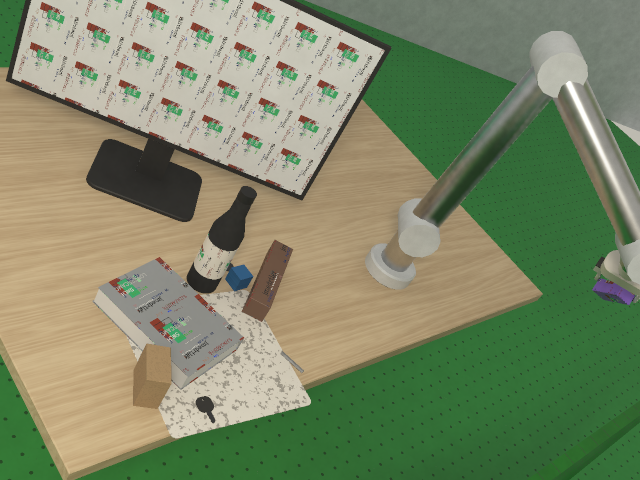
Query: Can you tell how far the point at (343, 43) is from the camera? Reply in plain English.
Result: It's roughly 4.5 feet from the lens.
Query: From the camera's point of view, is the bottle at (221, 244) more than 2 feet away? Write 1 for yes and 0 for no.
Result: 1
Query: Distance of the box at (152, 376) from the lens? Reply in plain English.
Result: Maybe 3.7 feet.
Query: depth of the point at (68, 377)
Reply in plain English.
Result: The camera is 3.8 feet from the point at (68, 377).
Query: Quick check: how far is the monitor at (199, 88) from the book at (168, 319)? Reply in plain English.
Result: approx 1.5 feet
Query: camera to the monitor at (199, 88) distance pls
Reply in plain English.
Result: It's roughly 4.7 feet from the lens.
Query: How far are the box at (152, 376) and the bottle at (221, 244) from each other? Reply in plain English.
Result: roughly 0.9 feet
